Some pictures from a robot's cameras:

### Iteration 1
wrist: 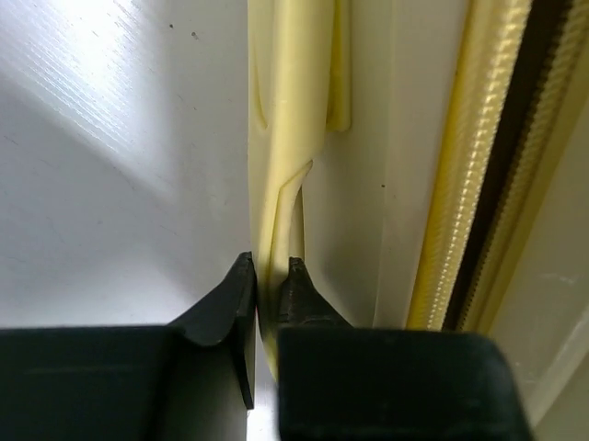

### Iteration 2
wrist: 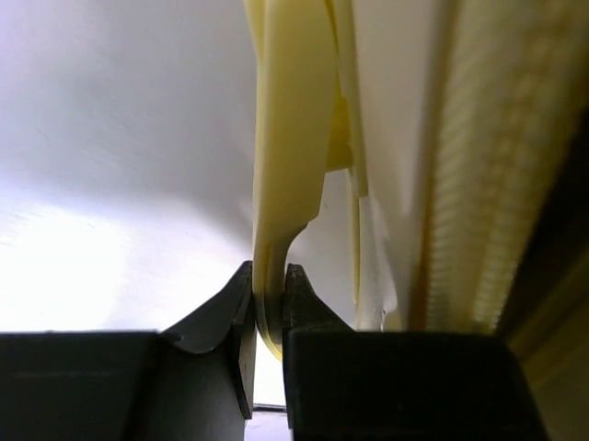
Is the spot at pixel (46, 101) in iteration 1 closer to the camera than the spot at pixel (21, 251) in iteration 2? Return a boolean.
true
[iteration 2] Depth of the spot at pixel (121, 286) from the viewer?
around 23.6 cm
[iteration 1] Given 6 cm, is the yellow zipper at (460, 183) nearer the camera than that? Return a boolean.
false
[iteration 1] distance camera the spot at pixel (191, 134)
around 15.5 cm
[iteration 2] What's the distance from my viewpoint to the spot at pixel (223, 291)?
around 10.2 cm
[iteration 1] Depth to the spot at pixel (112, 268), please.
around 16.8 cm
